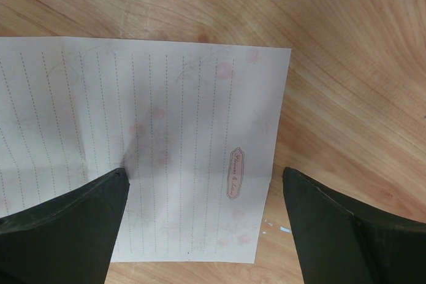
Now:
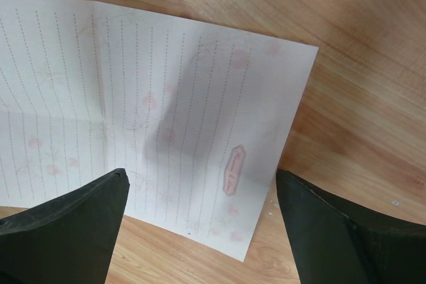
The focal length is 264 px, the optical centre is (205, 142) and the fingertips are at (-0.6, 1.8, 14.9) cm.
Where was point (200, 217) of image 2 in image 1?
[206, 233]
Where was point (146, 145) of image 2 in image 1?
[139, 175]
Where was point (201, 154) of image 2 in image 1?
[201, 166]
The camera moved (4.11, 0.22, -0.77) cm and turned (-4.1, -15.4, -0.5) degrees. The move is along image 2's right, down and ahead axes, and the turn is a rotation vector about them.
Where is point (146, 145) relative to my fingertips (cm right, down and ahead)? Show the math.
Match in image 1: (139, 175)
Lens distortion: small
Corrected for the turn = (139, 175) rotated by (4.1, 15.4, 0.5) degrees = (211, 155)
Parallax in x = 211 - 146 = 65 px
Pixels from centre = 211 - 205 = 6 px
Depth = (focal length × move right - pixels from centre × move ahead) / parallax = (264 × 4.11 - 6 × (-0.77)) / 65 = (1085.04 - (-4.62)) / 65 = 1089.66 / 65 = 16.8 cm
Right of the camera = (x - centre x) × depth / focal length = (146 - 205) × 16.8 / 264 = -3.8 cm
Down from the camera = (y - centre y) × depth / focal length = (145 - 142) × 16.8 / 264 = 0.2 cm
Offset = (right, down, depth) - fingertips = (-3.8, 0.2, 16.8) - (-0.6, 1.8, 14.9) = (-3.2, -1.6, 1.9) cm
Between the fingers? no
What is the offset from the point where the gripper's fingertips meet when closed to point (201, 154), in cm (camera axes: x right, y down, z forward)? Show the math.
Match in image 1: (201, 166)
Lens distortion: small
Corrected for the turn = (201, 166) rotated by (4.1, 15.4, 0.5) degrees = (273, 148)
Parallax in x = 273 - 201 = 72 px
Pixels from centre = 273 - 205 = 68 px
Depth = (focal length × move right - pixels from centre × move ahead) / parallax = (264 × 4.11 - 68 × (-0.77)) / 72 = (1085.04 - (-52.36)) / 72 = 1137.4 / 72 = 15.8 cm
Right of the camera = (x - centre x) × depth / focal length = (201 - 205) × 15.8 / 264 = -0.2 cm
Down from the camera = (y - centre y) × depth / focal length = (154 - 142) × 15.8 / 264 = 0.7 cm
Offset = (right, down, depth) - fingertips = (-0.2, 0.7, 15.8) - (-0.6, 1.8, 14.9) = (0.4, -1.1, 0.9) cm
Between the fingers? maybe
